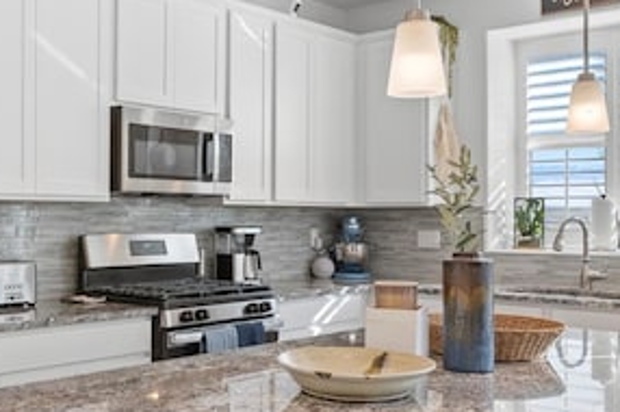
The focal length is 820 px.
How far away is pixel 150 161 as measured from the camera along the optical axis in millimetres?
3802

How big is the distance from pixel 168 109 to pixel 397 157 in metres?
1.67

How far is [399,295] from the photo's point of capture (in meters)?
1.91

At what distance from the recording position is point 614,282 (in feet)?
14.9

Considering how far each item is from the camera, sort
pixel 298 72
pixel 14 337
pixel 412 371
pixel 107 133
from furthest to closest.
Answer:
1. pixel 298 72
2. pixel 107 133
3. pixel 14 337
4. pixel 412 371

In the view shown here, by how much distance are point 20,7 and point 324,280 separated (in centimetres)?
262

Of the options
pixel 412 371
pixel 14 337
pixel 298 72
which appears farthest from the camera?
pixel 298 72

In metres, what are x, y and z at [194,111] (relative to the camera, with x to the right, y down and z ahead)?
(-0.59, -0.47, 4.08)

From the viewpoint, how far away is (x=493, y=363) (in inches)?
76.5

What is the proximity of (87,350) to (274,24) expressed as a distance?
224 centimetres

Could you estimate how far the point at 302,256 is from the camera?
5.26 metres

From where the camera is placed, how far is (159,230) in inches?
169

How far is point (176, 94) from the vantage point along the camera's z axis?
13.1 feet

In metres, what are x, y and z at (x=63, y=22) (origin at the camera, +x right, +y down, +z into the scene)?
(-1.06, -0.79, 3.44)

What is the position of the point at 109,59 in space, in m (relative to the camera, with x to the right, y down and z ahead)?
(-0.91, -0.66, 3.65)

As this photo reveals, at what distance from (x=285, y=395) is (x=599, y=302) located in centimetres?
265

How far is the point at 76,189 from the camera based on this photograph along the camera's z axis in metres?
3.50

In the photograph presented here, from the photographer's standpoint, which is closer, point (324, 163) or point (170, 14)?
point (170, 14)

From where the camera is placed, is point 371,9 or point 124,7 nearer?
point 124,7

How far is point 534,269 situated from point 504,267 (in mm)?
183

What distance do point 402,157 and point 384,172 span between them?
153 mm

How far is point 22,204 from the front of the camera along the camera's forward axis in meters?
3.62

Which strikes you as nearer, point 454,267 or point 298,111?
point 454,267
